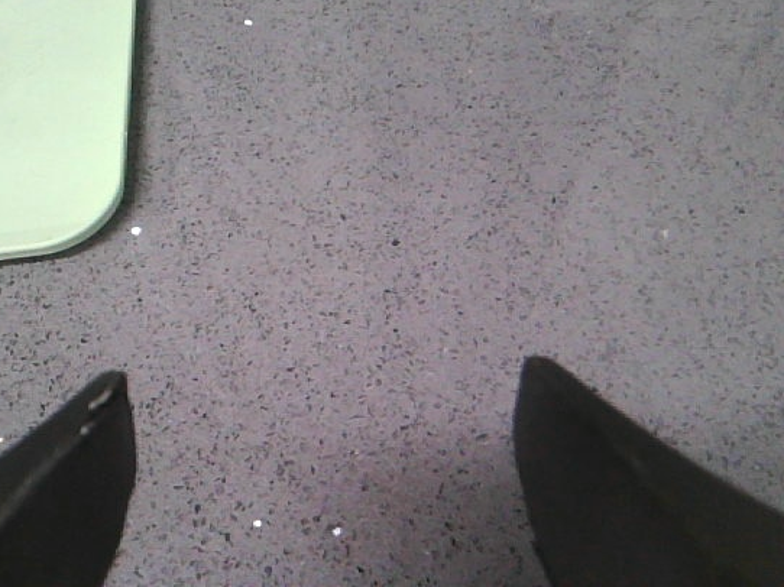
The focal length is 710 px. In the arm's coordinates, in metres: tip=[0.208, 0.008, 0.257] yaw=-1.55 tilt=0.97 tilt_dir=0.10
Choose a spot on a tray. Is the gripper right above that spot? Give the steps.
Tray: at (7, 67)
Going straight down, the gripper lands at: (395, 575)
Gap right in the image ≈ -0.192 m
Gap up in the image ≈ 0.254 m
Image right, in the arm's axes = (cos(yaw), sin(yaw)) = (cos(-1.55), sin(-1.55)) = (0.021, -1.000)
Image up, in the arm's axes = (-sin(yaw), cos(yaw)) = (1.000, 0.021)
Move = gap right × image right + gap up × image up = -0.192 × (0.021, -1.000) + 0.254 × (1.000, 0.021) = (0.250, 0.197) m
Target = tip + move = (0.208, 0.008) + (0.250, 0.197) = (0.458, 0.205) m
Distance to move = √(0.250² + 0.197²) = 0.318 m
Lined up (within 0.02 m)? 0.318 ≥ 0.02, so no
